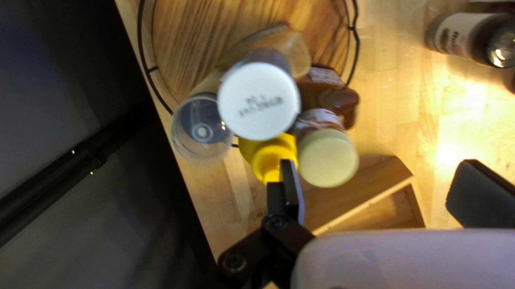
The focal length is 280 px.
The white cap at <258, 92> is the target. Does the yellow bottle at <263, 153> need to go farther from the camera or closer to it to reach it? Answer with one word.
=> closer
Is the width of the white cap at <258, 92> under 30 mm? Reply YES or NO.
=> NO
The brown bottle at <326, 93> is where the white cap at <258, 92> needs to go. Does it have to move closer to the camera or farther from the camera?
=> farther
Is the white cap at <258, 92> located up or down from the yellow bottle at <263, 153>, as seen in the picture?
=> up
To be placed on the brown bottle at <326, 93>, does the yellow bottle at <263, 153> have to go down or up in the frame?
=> up
